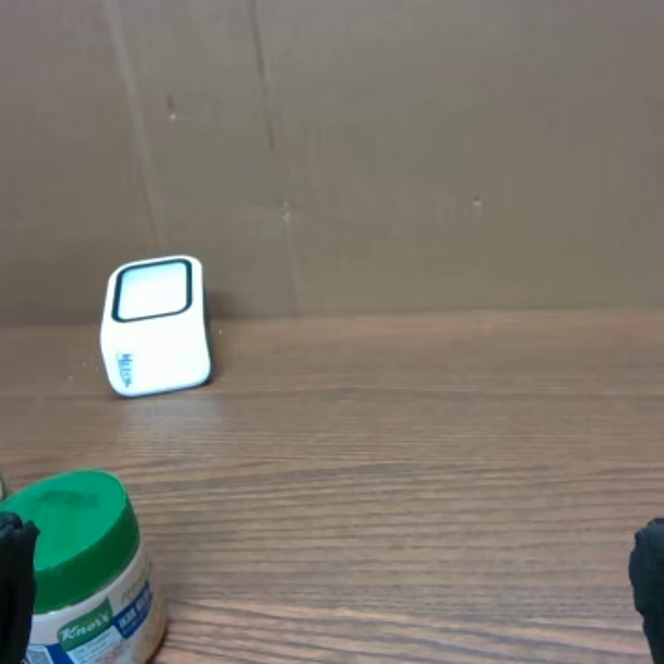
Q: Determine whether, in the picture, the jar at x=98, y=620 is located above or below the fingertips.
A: below
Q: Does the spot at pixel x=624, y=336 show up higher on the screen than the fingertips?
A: yes
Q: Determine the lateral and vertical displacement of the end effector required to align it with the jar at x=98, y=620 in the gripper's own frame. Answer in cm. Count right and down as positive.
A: [-11.0, 15.2]
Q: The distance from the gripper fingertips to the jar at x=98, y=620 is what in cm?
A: 21.7
